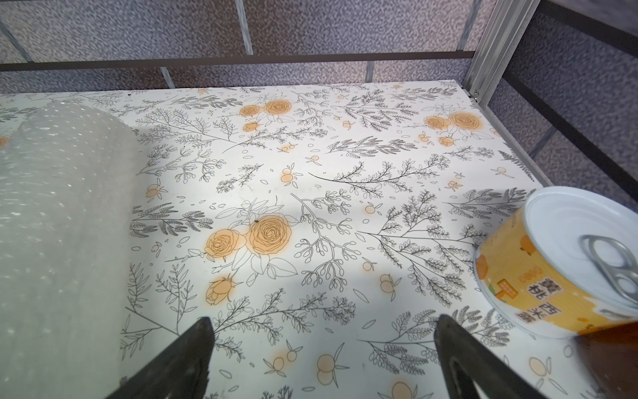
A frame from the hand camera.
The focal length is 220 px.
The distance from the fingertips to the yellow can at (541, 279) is 13.2 cm.
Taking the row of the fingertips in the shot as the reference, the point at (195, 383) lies below it.
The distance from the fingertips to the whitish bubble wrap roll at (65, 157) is 22.2 cm.
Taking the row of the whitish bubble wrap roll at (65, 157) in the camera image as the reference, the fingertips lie below it.
